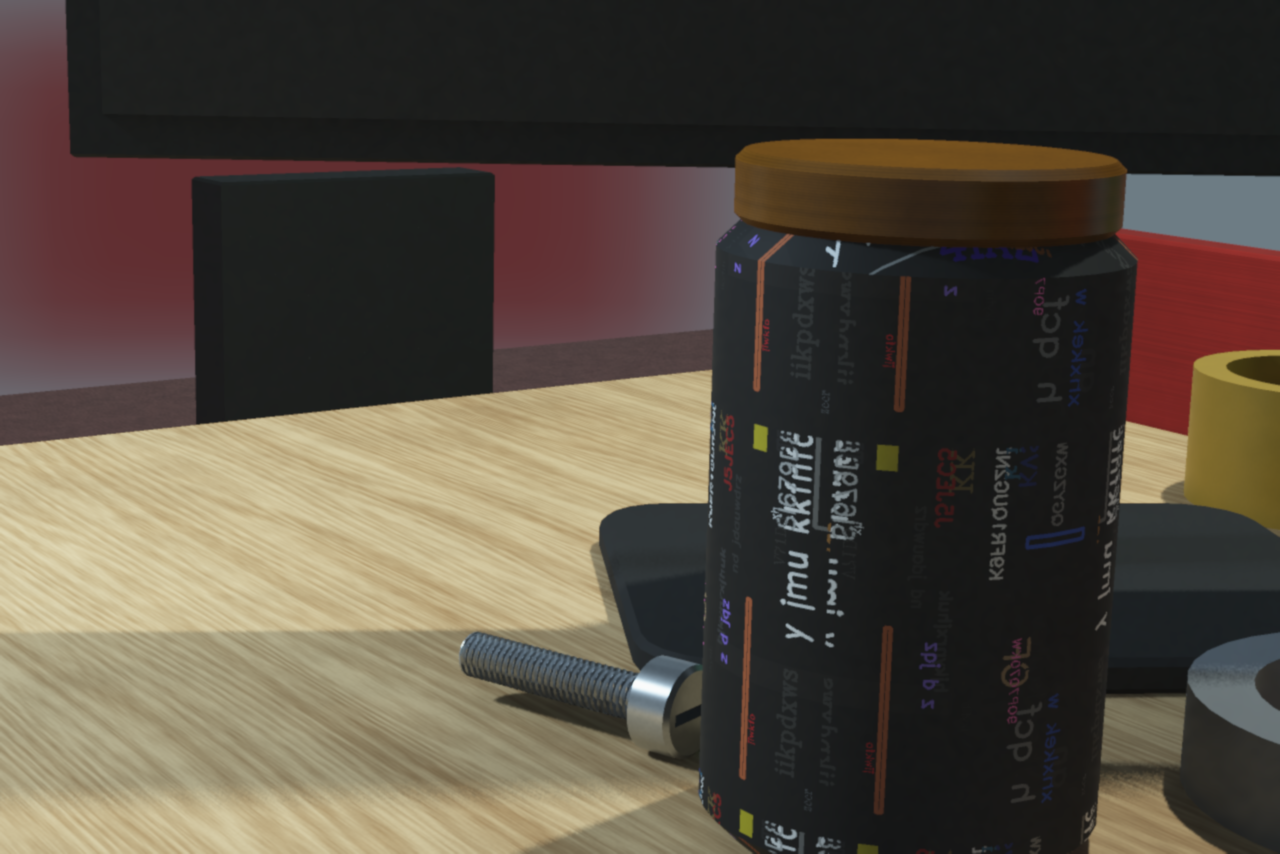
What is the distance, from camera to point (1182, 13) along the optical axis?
0.596m

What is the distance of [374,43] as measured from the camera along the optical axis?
577 millimetres

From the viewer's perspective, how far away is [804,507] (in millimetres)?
414

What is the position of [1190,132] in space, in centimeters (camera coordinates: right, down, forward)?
(15.8, -8.4, 60.4)

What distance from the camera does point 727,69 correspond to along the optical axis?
58.7 centimetres

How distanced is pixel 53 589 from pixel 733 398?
0.279m

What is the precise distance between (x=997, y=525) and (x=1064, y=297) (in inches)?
1.80

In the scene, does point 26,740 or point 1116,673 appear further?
point 1116,673

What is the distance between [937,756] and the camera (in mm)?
416

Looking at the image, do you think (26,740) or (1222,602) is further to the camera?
(1222,602)

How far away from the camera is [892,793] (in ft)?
1.371

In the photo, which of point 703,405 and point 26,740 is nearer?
point 26,740

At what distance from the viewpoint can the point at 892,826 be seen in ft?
1.375

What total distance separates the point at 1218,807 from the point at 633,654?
16.2cm

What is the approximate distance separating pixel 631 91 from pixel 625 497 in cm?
20.2

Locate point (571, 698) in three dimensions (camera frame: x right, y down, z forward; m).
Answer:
(-0.017, 0.066, 0.513)

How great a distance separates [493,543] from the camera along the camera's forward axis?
685 millimetres

